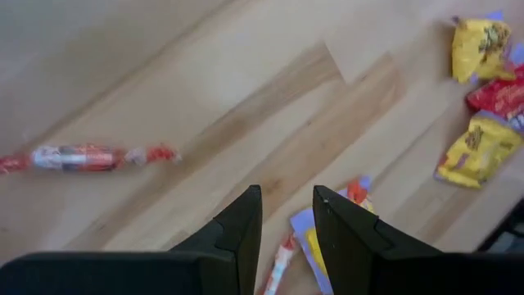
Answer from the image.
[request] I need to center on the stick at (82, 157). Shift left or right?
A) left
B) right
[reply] A
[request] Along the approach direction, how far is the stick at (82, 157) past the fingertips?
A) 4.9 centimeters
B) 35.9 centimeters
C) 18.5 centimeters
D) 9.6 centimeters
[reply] A
